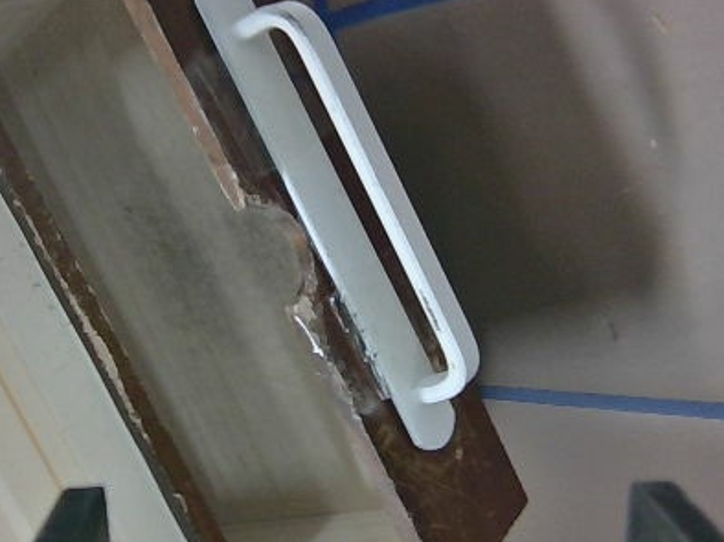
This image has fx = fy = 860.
pixel 649,364 z-depth: 0.46m.
depth reading for pixel 289,384: 0.41m.
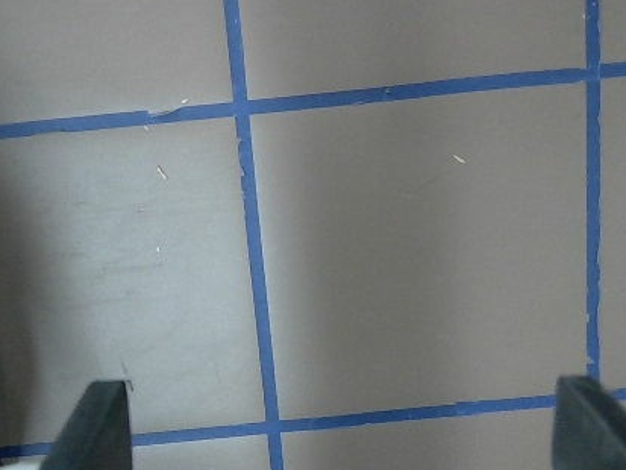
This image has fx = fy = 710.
pixel 169,119 z-depth: 0.47m.
depth reading for pixel 120,413: 0.13m.
